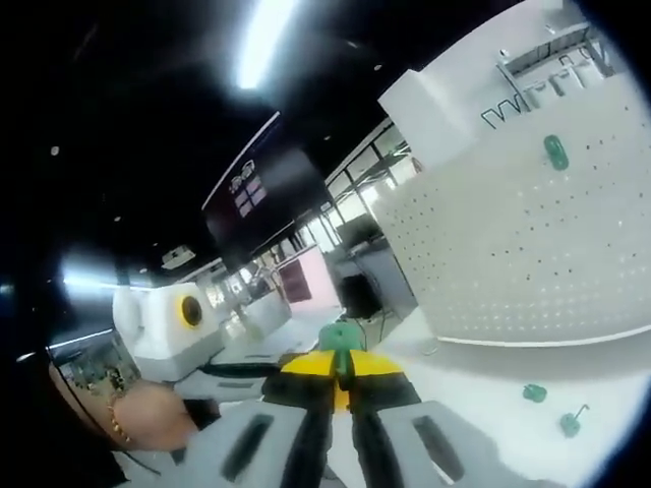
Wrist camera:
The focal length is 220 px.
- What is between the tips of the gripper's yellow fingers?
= a small green object
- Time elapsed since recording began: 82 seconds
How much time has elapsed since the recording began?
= 82 seconds have elapsed since the recording began.
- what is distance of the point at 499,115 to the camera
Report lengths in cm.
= 155.0
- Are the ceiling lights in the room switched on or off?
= The ceiling lights are switched on.
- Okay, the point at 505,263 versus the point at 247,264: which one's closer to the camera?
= point at 505,263
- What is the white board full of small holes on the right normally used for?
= It is a pegboard, normally used for hanging tools or other items on hooks.
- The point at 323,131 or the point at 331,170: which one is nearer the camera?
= point at 323,131
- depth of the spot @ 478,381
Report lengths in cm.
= 27.2
